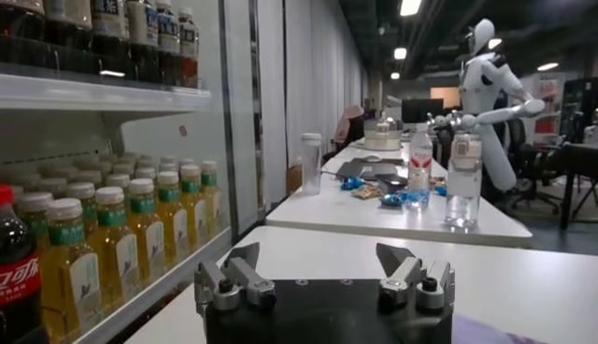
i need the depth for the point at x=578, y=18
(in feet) 18.8
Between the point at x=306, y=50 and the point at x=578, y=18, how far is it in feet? 18.6
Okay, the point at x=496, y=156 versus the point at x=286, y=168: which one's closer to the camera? point at x=496, y=156
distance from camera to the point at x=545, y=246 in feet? 7.9
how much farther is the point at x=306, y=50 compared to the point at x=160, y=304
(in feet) 10.6
